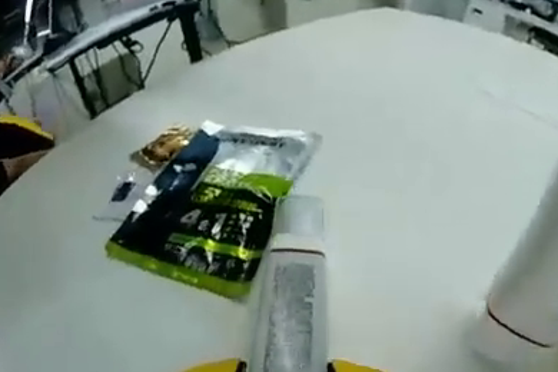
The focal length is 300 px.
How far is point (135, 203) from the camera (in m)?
0.224
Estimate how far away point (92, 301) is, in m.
0.165
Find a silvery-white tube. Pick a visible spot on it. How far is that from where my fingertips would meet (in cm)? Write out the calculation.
Where the fingertips would meet: pixel (313, 345), depth ≈ 12.8 cm
Silvery-white tube: pixel (288, 366), depth ≈ 9.7 cm
Forward = object depth - fingertip depth = 9.7 - 12.8 = -3.1 cm
Right of the fingertips ≈ -1.1 cm
Down from the fingertips ≈ -0.5 cm
Distance = √(forward² + right² + down²) = √((-3.1)² + (-1.1)² + (-0.5)²) = 3.3 cm
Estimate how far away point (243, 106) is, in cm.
31.2
